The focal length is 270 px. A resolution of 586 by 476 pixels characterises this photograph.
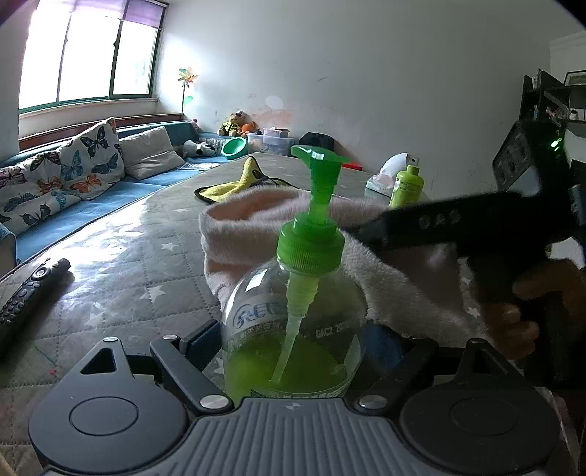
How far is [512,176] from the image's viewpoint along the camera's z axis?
0.14m

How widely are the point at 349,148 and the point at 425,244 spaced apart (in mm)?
2457

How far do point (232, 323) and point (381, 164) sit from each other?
249.3cm

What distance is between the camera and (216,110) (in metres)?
2.44

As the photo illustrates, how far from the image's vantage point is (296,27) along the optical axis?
6.148ft

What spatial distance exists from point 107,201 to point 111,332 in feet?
4.54

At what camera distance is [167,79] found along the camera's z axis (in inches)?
92.20

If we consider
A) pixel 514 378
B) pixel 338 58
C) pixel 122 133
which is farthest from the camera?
pixel 338 58

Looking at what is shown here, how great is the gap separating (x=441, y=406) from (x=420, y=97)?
2.63m

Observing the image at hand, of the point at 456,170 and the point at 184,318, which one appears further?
the point at 456,170

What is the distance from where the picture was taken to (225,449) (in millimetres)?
43

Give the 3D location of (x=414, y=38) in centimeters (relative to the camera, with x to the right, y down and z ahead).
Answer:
(107.4, -199.1, 168.2)

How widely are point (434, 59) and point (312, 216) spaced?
2.71 m

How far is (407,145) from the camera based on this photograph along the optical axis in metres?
2.17

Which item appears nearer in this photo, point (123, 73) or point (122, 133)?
point (122, 133)

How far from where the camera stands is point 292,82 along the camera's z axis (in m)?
2.16

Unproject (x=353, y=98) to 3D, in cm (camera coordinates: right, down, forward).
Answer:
(51.6, -143.5, 210.0)

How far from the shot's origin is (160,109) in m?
2.53

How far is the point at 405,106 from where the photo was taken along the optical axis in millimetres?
2014

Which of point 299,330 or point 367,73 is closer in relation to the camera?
point 299,330

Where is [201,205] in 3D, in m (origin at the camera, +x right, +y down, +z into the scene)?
(-0.167, -0.096, 0.462)

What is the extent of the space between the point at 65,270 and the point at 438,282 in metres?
0.36

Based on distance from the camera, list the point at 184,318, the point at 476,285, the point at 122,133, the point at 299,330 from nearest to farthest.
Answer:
the point at 299,330 → the point at 476,285 → the point at 184,318 → the point at 122,133
